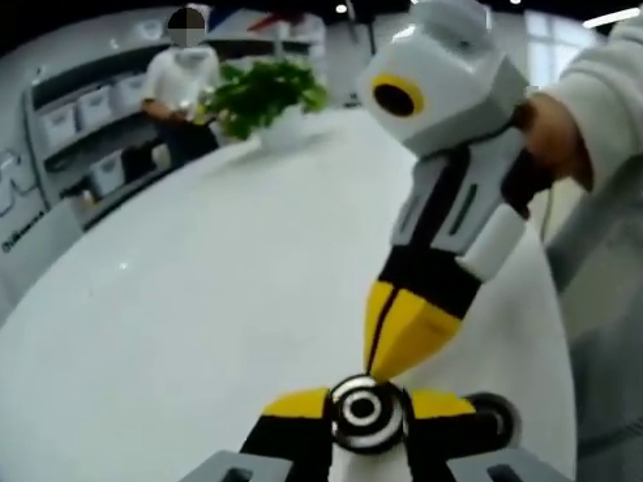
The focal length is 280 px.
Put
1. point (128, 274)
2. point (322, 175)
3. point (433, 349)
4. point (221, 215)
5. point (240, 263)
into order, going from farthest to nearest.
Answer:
point (322, 175) > point (221, 215) > point (128, 274) > point (240, 263) > point (433, 349)

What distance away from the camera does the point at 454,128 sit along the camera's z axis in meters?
0.115

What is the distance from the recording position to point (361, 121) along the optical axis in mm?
1053

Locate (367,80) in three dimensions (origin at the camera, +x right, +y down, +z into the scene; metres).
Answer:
(0.020, -0.082, 0.122)

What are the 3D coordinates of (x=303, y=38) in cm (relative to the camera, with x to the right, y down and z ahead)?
(-38.2, -295.8, 326.4)

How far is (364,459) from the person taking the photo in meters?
0.112

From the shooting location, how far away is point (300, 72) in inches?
26.14

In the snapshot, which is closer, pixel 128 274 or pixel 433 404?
pixel 433 404

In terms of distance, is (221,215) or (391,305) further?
(221,215)

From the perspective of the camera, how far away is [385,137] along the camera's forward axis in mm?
713

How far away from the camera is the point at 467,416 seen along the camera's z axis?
0.215ft

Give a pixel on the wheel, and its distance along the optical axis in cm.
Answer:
(369,411), 12.1 cm

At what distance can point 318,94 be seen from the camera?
0.734 m

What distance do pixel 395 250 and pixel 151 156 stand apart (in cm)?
246.2

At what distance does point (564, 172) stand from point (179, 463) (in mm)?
317

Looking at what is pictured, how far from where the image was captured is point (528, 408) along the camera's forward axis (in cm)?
10.4

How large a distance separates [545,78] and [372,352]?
212.64 inches

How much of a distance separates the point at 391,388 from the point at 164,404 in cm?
17.1
